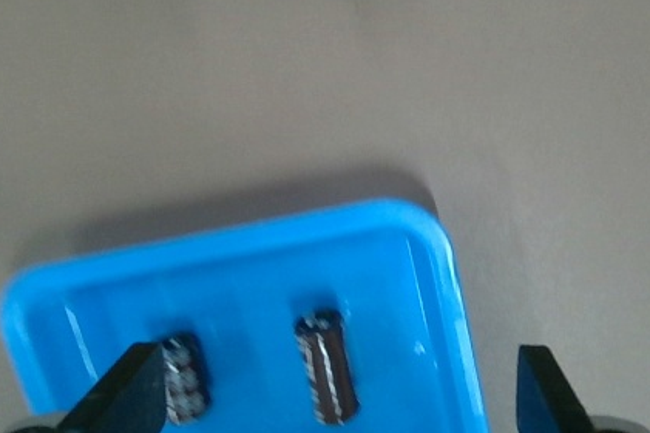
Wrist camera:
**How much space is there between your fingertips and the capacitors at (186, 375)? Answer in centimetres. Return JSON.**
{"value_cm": 22.1}

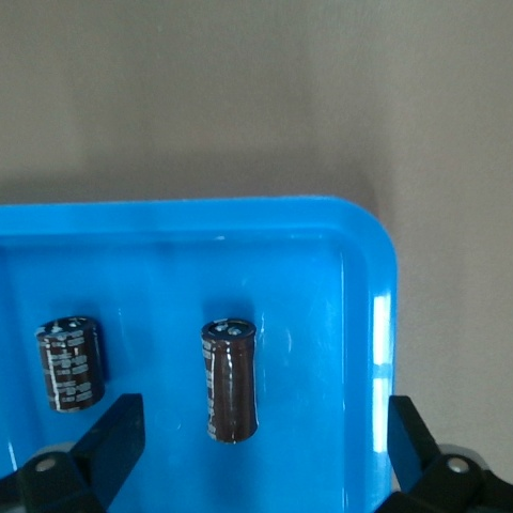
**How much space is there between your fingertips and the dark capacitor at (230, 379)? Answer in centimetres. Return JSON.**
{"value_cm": 4.9}

